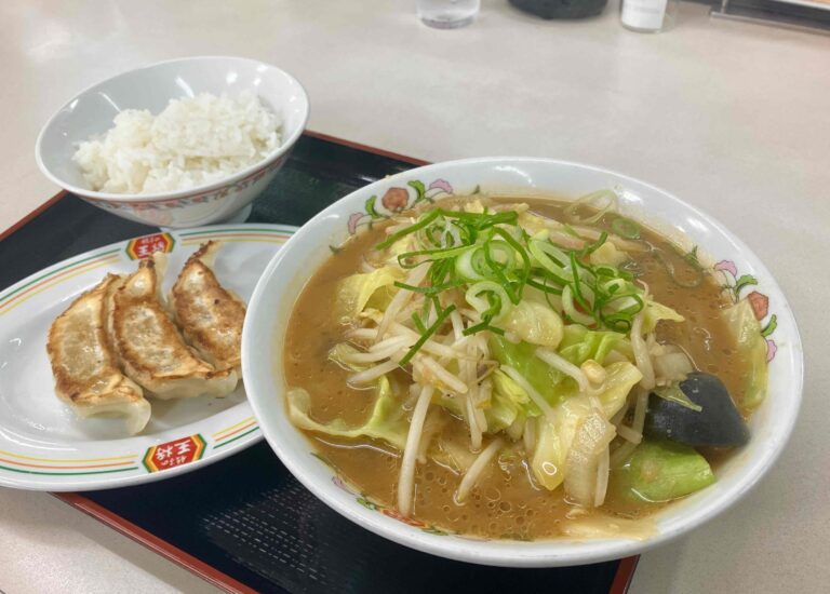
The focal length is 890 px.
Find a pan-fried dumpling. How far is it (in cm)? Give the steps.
Pixel: (93, 362)
Opposite edges: (74, 301), (130, 433)
Size in pixels = √((130 − 74)² + (433 − 301)²) = 143 px
Real size ≈ 6.5 cm
Distance from the camera = focal length × real size / size in pixels = 890 × 6.5 / 143 = 40.5 cm
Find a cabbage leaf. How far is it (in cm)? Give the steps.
Pixel: (573, 418)
Opposite edges: (533, 474), (630, 363)
Size in pixels = √((630 − 533)² + (474 − 363)²) = 147 px
Real size ≈ 5.1 cm
Distance from the camera = focal length × real size / size in pixels = 890 × 5.1 / 147 = 30.9 cm
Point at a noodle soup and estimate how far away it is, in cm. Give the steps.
Pixel: (522, 367)
Opposite edges: (285, 351), (762, 383)
Size in pixels = √((762 − 285)² + (383 − 351)²) = 478 px
Real size ≈ 17.4 cm
Distance from the camera = focal length × real size / size in pixels = 890 × 17.4 / 478 = 32.4 cm
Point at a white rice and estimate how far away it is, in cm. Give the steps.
Pixel: (181, 144)
Opposite edges: (79, 165), (280, 122)
Size in pixels = √((280 − 79)² + (165 − 122)²) = 206 px
Real size ≈ 11.3 cm
Distance from the camera = focal length × real size / size in pixels = 890 × 11.3 / 206 = 48.8 cm
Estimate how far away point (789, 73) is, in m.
0.61
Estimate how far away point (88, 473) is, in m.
0.35
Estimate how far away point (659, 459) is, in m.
0.30
